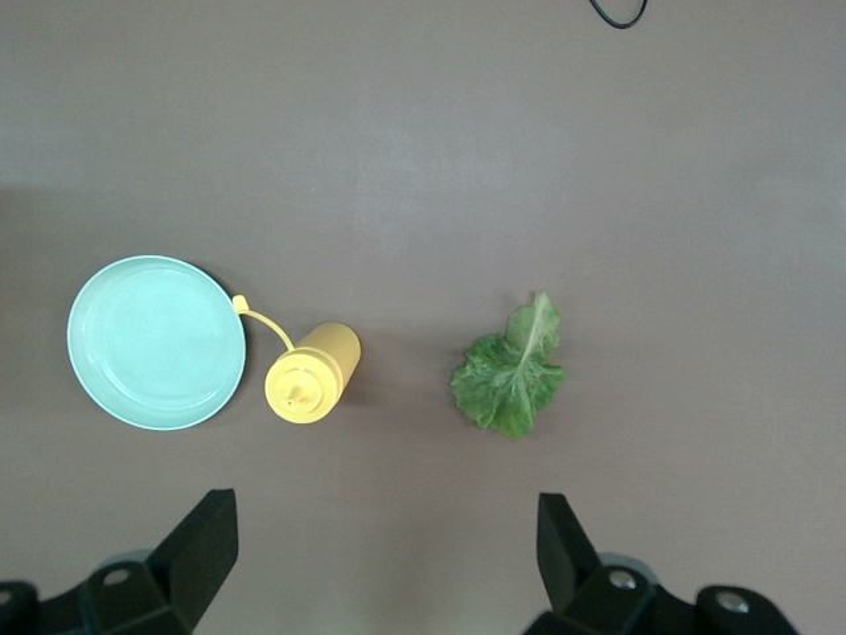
Q1. Is the straight-line distance from the robot's fingertips to the yellow plastic squeeze bottle more than 20 cm? Answer yes or no.
A1. Yes.

Q2. Compared to the leaf, does the yellow plastic squeeze bottle lie to the left or the right in this wrist-camera image?
A2. left

